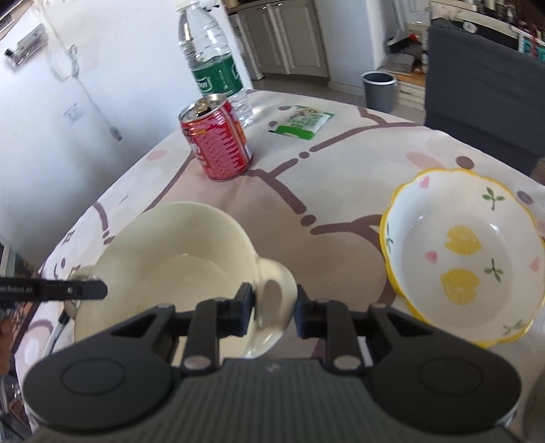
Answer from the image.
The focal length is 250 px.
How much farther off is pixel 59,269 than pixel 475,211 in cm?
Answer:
~14 centimetres.
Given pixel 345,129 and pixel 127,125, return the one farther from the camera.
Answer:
Pixel 127,125.
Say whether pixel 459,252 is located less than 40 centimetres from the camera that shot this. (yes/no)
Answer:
Yes.
